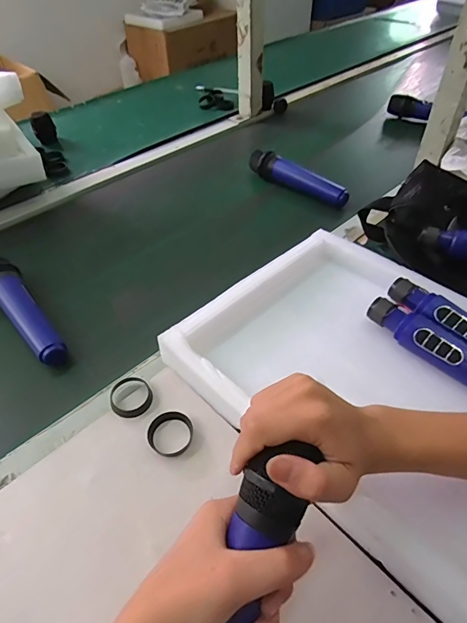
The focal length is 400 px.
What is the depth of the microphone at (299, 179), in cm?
72.3
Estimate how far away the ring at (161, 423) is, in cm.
39.7
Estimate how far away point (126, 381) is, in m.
0.419
